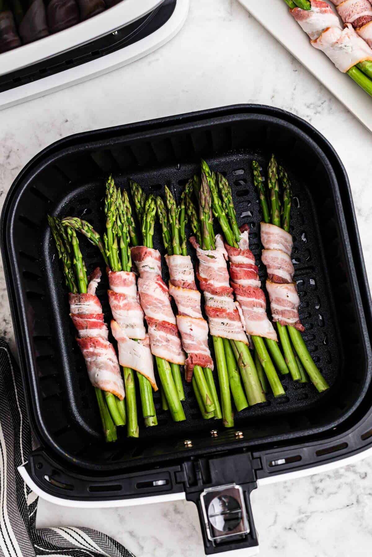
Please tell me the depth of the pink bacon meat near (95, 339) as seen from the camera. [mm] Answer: 474 millimeters
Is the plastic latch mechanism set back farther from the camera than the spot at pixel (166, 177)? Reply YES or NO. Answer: NO
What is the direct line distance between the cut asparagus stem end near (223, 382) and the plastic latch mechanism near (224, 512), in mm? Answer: 99 millimeters
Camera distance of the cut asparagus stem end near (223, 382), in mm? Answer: 471 millimeters
